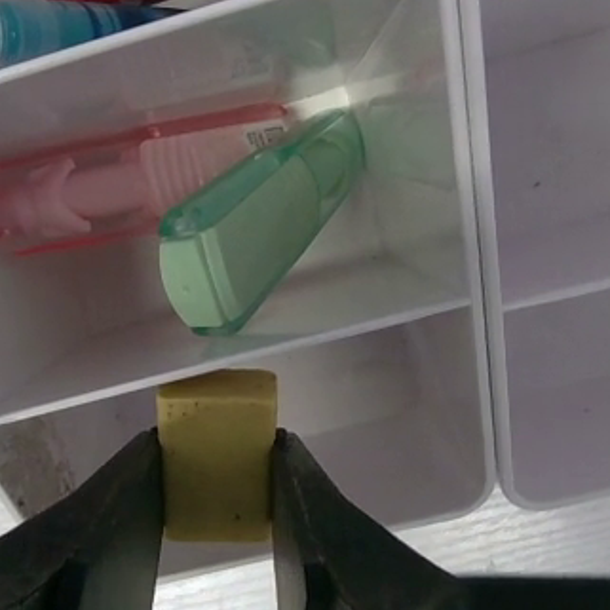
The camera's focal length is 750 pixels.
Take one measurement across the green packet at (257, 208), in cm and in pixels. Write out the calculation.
Physical size ≈ 2.5 cm
Edges: (218, 176), (307, 250)
Apparent size = √((307 - 218)² + (250 - 176)²) = 116 px
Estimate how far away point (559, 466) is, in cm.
16.2
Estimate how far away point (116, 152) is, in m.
0.167
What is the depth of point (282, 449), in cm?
13.0
